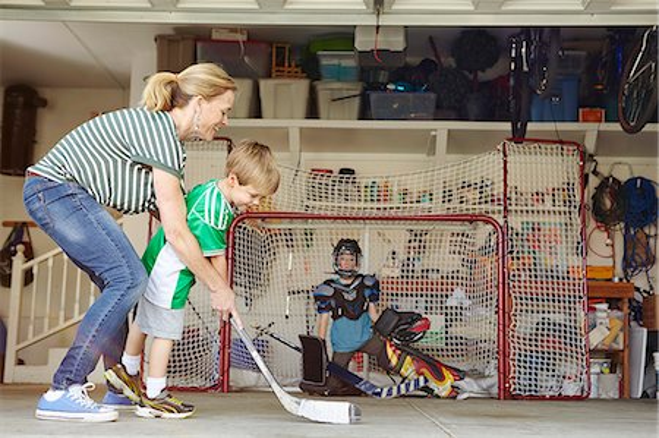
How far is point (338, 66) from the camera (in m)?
6.41
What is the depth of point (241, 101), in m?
6.53
